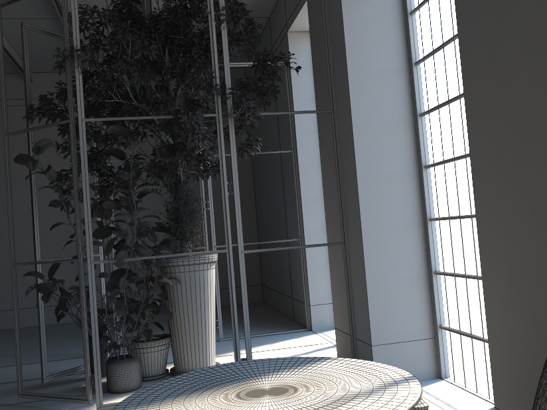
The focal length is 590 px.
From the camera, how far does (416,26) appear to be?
4674 mm

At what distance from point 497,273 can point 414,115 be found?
2242 mm

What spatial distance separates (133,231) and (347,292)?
6.01 ft

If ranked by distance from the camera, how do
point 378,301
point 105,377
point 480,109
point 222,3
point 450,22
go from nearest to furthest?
point 480,109
point 450,22
point 378,301
point 222,3
point 105,377

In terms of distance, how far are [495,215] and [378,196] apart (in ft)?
6.30

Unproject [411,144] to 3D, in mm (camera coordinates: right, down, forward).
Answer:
(1119, -491, 4736)

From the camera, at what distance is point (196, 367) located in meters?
5.44

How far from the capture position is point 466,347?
4.26m

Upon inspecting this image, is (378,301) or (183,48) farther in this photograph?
(183,48)

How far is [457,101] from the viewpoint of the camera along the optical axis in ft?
13.5

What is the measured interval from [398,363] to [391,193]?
1.33 metres

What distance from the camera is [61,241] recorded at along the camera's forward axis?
33.2 feet

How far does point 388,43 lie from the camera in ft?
15.6

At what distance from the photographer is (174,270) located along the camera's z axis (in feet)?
17.8

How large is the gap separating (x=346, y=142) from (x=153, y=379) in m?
2.75

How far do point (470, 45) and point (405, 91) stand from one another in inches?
74.9

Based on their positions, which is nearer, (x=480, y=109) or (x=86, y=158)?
(x=480, y=109)

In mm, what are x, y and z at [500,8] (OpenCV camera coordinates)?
(1009, -871, 2589)

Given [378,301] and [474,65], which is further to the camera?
[378,301]

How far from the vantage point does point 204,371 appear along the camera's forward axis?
392cm

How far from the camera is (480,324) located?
404 cm

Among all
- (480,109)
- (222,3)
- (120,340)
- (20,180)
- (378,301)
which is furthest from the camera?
(20,180)

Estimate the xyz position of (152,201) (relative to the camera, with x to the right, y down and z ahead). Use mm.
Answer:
(-2141, -65, 10447)
